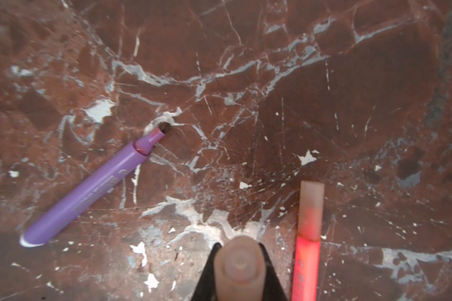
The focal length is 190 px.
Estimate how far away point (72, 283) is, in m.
0.141
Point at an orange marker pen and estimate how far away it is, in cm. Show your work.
Pixel: (311, 193)
Opposite edges: (296, 245), (319, 247)
Apparent size = sqrt((319 - 296)^2 + (247 - 245)^2) = 23 px
True size: about 1.5 cm
Distance from the camera = focal length * true size / apparent size = 190 * 1.5 / 23 = 12.4 cm
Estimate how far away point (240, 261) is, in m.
0.078
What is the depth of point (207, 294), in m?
0.062
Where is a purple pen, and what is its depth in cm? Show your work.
Pixel: (103, 179)
Opposite edges: (88, 176), (103, 194)
Apparent size = sqrt((103 - 88)^2 + (194 - 176)^2) = 23 px
True size: about 1.5 cm
Distance from the camera = focal length * true size / apparent size = 190 * 1.5 / 23 = 12.4 cm
